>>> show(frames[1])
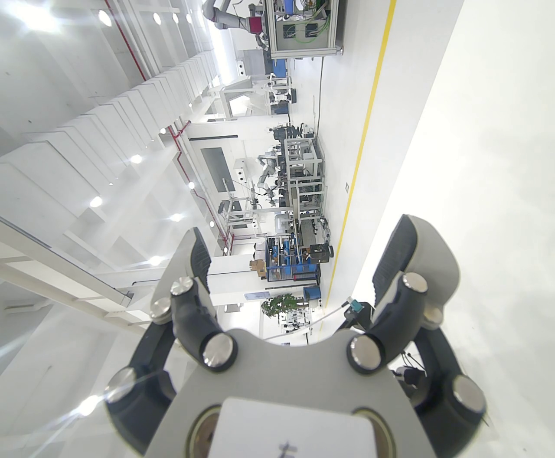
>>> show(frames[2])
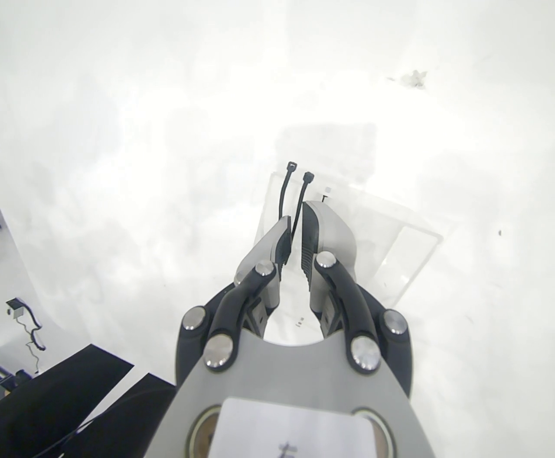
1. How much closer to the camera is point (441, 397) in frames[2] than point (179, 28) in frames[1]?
537 cm
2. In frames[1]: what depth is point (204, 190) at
740 cm
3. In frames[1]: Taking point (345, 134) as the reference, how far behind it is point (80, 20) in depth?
103 cm
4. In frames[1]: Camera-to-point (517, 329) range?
20 cm
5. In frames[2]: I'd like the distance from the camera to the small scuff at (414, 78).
11 cm
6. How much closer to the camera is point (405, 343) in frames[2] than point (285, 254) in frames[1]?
555 cm
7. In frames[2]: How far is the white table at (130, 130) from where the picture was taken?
18 cm
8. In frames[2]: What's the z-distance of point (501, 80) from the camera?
10 cm
